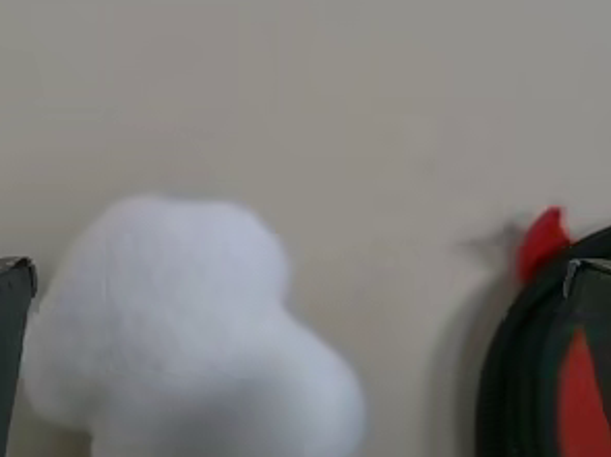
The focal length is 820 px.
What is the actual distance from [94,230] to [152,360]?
0.088ft

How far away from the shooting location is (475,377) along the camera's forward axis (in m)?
0.19

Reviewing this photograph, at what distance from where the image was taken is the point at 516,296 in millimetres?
196

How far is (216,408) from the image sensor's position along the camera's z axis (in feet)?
0.41

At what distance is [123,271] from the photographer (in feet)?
0.43

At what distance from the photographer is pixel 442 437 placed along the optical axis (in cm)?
17.8

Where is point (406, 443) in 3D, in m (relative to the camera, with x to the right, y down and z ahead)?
(0.021, 0.045, 0.174)

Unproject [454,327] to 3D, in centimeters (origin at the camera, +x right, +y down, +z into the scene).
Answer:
(3.5, 2.4, 19.8)

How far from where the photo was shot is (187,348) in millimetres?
126

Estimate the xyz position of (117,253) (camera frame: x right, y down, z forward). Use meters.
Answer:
(-0.031, 0.004, 0.133)

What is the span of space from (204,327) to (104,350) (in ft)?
0.05

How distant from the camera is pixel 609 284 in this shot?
101 millimetres

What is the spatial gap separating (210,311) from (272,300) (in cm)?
1.3

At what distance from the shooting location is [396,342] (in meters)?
0.19

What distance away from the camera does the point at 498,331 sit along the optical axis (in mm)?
190
